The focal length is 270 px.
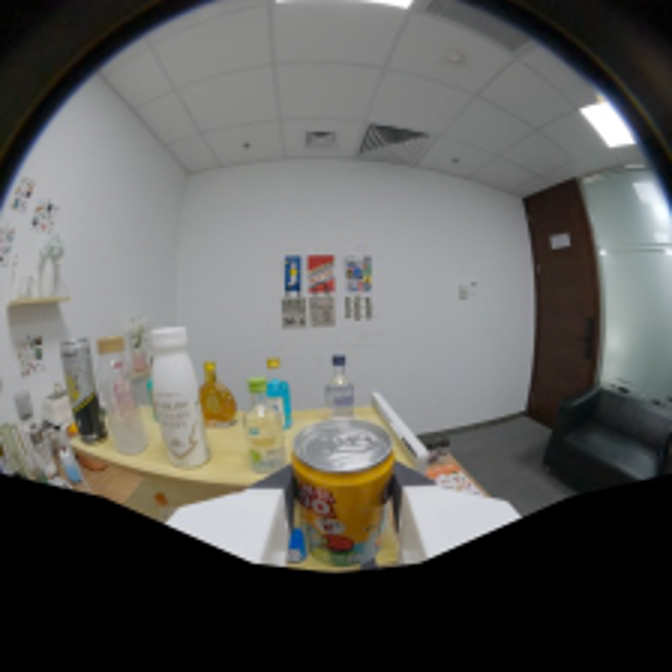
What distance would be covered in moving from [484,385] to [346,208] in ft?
6.868

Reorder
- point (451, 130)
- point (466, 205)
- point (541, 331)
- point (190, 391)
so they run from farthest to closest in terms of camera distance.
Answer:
point (541, 331) > point (466, 205) > point (451, 130) > point (190, 391)

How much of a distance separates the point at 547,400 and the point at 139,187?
406.8 cm

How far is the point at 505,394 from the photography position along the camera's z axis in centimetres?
233.4

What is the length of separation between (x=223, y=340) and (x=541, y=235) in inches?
131.59

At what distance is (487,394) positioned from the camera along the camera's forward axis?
2.298m

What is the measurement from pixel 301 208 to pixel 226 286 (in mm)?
869

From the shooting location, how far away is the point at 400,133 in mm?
1479

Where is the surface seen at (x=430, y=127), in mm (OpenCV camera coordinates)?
(692, -1547, 1342)

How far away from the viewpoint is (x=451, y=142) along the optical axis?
58.32 inches

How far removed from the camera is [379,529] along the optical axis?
0.360ft

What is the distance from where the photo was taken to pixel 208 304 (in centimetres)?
192.1

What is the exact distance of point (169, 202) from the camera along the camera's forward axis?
1.561 metres

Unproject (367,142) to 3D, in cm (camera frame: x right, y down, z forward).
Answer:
(24.9, -155.4, 164.1)

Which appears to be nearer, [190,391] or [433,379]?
[190,391]

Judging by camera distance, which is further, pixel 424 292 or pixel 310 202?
pixel 424 292

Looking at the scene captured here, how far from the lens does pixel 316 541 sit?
0.351 feet

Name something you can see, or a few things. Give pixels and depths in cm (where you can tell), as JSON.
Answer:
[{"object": "pale yellow table", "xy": [226, 469], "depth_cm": 23.2}, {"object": "dark wooden door", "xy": [559, 316], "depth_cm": 192.8}, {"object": "dark can", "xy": [82, 394]}, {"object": "clear bottle", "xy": [340, 391]}, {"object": "small amber bottle", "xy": [220, 397], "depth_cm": 33.0}, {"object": "yellow can", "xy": [343, 493], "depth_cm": 9.3}]
